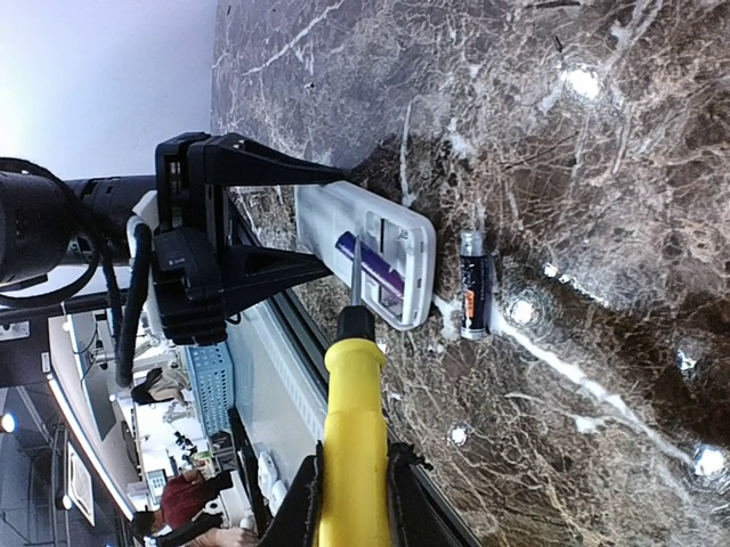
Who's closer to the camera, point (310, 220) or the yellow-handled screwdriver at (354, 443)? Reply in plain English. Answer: Comparing point (310, 220) with the yellow-handled screwdriver at (354, 443), the nearer to the camera is the yellow-handled screwdriver at (354, 443).
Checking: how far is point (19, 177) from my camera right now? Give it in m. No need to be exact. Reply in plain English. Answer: The distance from the camera to point (19, 177) is 0.14 meters.
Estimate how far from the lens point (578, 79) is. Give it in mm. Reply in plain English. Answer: Looking through the camera, point (578, 79) is about 95 millimeters away.
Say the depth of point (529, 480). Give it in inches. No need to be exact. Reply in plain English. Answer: Seen from the camera, point (529, 480) lies at a depth of 5 inches.
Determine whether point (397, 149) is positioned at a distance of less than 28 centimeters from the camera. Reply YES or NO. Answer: YES
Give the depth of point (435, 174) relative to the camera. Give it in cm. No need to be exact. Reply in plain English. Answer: Point (435, 174) appears at a camera distance of 16 centimeters.
